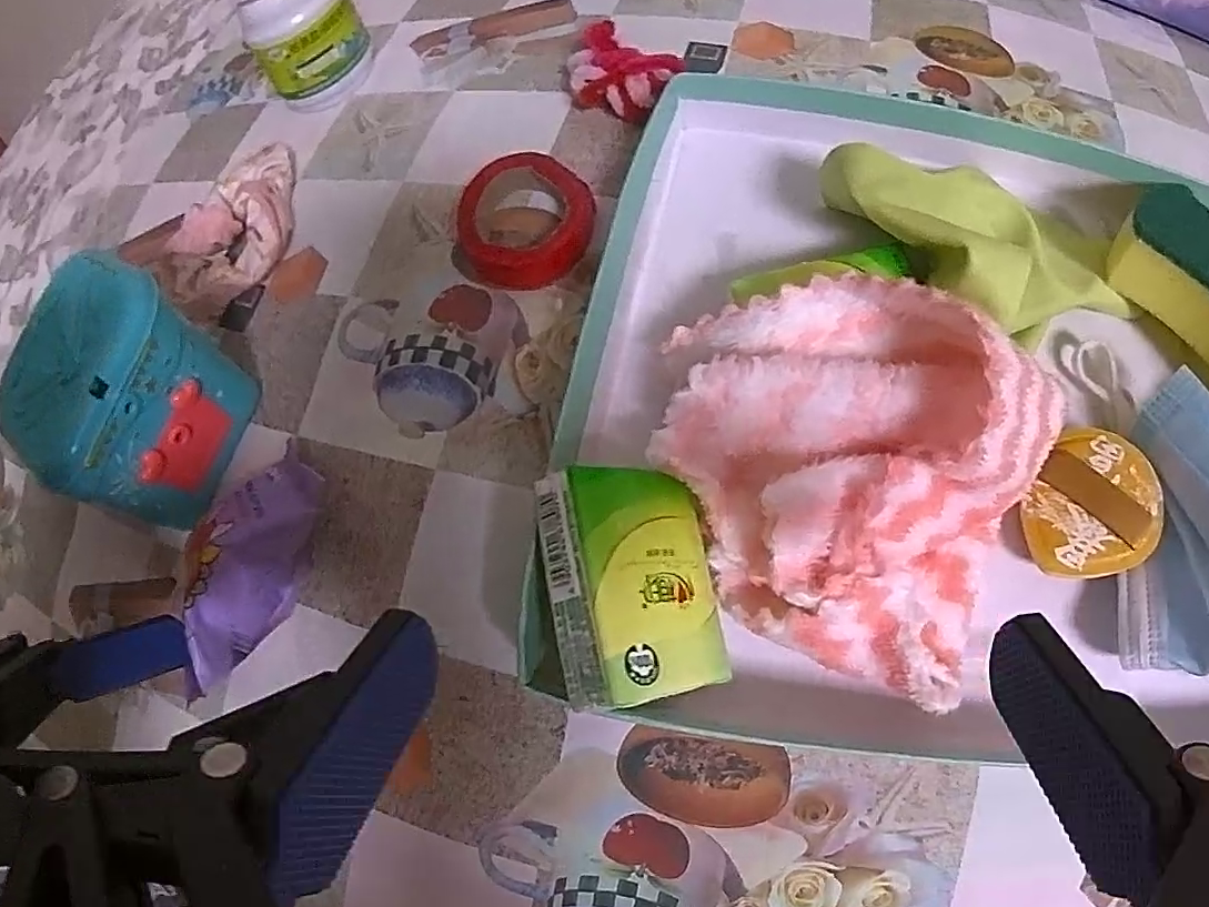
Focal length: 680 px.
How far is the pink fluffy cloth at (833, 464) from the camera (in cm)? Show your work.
True size: about 10.5 cm
Edges: (770, 638), (901, 282)
Apparent size = sqrt((901 - 770)^2 + (638 - 282)^2) = 379 px
Distance = focal length * true size / apparent size = 680 * 10.5 / 379 = 18.8 cm
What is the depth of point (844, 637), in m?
0.179
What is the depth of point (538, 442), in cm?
22.9
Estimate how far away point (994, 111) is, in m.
0.279
